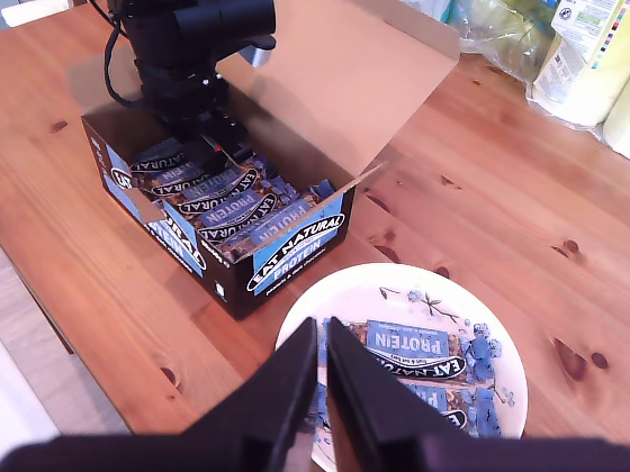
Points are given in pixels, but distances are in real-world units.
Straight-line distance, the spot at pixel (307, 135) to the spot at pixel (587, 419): 34 cm.
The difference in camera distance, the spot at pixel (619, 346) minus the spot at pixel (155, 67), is 6 cm.
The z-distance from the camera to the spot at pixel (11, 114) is 61 cm.
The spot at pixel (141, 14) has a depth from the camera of 36 cm.
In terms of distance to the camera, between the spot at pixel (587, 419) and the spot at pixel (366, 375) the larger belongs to the spot at pixel (587, 419).
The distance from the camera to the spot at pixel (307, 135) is 48 cm.
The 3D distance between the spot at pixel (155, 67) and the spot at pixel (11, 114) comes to 32 cm.
